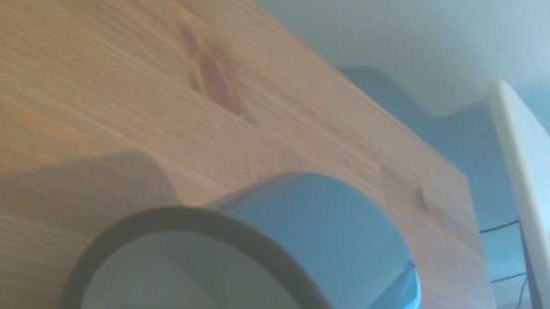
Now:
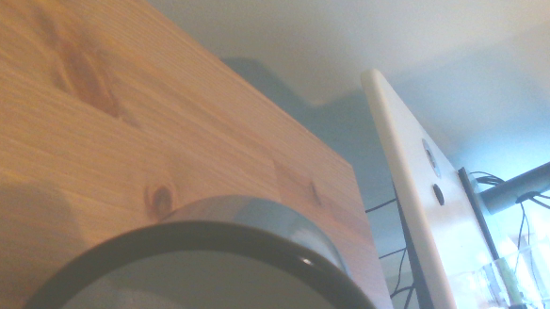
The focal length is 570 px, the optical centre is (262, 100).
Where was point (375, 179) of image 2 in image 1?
[502, 195]
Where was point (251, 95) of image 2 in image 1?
[363, 102]
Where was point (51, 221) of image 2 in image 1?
[183, 195]
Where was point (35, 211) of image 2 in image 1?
[172, 185]
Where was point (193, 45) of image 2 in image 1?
[310, 55]
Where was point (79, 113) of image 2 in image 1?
[209, 110]
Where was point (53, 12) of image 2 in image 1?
[194, 27]
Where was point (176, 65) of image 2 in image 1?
[293, 72]
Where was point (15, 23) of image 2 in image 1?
[165, 36]
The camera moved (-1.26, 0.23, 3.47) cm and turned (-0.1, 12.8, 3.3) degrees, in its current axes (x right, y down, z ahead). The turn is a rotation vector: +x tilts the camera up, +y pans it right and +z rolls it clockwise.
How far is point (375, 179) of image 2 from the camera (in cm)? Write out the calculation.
Same point in image 1: (502, 195)
Lens distortion: small
Without the rotation = (502, 195) rotated by (0.1, -12.8, -3.3) degrees = (367, 178)
Shift in x = 367 - 375 = -8 px, too small to triangulate
Estimated depth ≈ 116.2 cm
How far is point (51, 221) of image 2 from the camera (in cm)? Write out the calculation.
Same point in image 1: (183, 195)
Lens distortion: small
Without the rotation = (183, 195) rotated by (0.1, -12.8, -3.3) degrees = (53, 208)
Shift in y = 208 - 221 = -13 px
Pixels from centre = 208 - 100 = 108 px
Depth = (focal length × move down - pixels from centre × move ahead) / shift = (570 × 0.23 - 108 × 3.47) / (-13) = (131.1 - 374.76) / (-13) = -243.66 / (-13) = 18.7 cm
